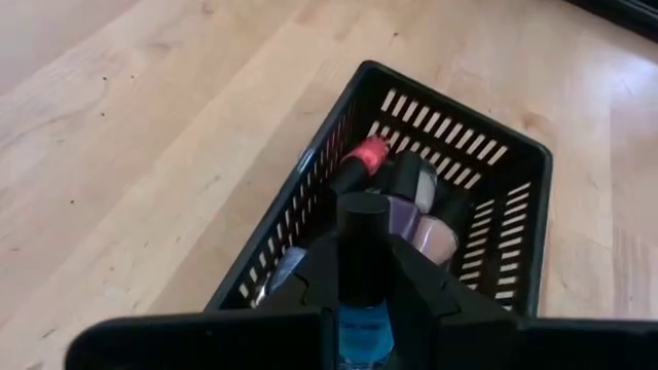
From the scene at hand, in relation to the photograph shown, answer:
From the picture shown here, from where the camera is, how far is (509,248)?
160 mm

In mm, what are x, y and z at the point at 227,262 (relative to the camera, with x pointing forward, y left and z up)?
(169, 53, -38)

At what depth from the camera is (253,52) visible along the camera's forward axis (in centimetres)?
24.2

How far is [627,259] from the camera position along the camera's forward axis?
21.8 cm

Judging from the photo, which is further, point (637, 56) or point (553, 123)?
point (637, 56)

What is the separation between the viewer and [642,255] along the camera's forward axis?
222 millimetres

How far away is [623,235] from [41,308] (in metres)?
0.34

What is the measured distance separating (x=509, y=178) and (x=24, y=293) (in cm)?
24.3

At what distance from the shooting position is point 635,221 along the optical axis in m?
0.23

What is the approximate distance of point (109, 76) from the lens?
0.686ft

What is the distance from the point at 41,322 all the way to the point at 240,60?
18.6cm

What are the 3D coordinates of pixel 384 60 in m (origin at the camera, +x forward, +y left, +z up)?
(0.266, -0.042, 0.103)

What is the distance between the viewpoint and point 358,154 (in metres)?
0.18

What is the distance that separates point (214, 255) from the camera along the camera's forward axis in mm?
169

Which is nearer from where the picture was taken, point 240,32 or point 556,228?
point 556,228

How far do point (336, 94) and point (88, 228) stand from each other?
0.17 meters

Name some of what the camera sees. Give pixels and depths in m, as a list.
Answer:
- tray (514, 169): 0.182 m
- blue nail polish bottle (362, 328): 0.094 m
